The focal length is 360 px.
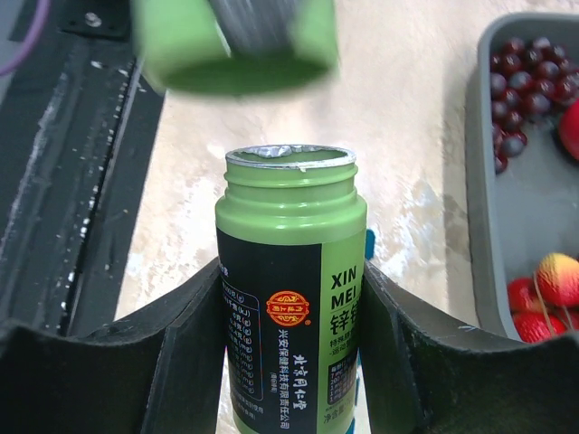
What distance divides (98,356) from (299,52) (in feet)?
0.21

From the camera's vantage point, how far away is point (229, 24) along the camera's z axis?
71mm

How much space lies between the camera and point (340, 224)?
99 millimetres

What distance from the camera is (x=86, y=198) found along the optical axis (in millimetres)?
321

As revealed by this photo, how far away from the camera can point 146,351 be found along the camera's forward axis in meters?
0.06

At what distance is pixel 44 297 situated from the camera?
292 millimetres

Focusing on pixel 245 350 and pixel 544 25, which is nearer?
pixel 245 350

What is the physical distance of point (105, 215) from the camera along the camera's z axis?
32.6cm

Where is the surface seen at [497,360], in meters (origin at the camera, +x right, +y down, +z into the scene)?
(0.026, 0.018, 0.045)

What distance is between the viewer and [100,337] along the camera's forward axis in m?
0.07

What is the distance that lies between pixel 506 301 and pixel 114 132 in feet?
1.22

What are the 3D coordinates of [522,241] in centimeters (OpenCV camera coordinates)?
(21.5, 1.9, 33.6)

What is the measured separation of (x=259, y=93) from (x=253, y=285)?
0.05 m

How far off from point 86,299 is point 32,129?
173mm

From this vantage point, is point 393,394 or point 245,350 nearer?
point 393,394

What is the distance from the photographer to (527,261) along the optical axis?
0.33 metres

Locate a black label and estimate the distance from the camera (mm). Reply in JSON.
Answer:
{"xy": [271, 280], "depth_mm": 101}

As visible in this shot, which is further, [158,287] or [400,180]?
[400,180]
